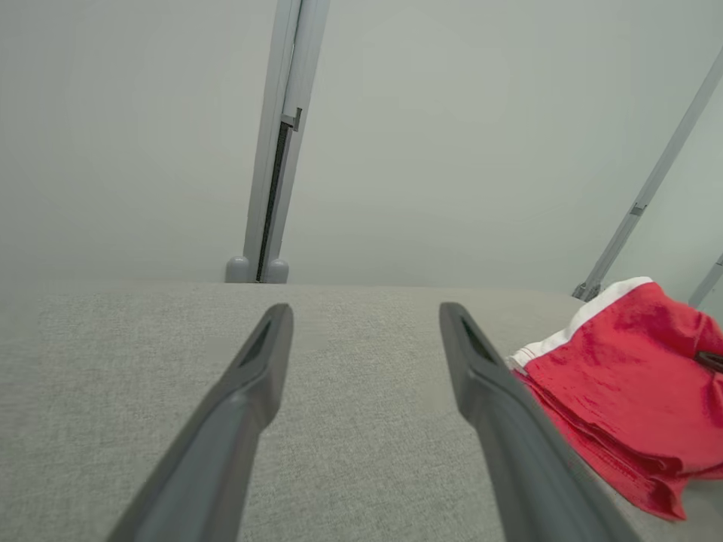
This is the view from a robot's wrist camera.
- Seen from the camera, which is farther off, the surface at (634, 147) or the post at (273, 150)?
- the surface at (634, 147)
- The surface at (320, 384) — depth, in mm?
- 243mm
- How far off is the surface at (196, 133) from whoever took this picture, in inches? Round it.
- 21in
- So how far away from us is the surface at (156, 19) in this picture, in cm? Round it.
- 46cm
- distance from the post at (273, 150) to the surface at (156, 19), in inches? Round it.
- 8in
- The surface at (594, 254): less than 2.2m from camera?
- yes
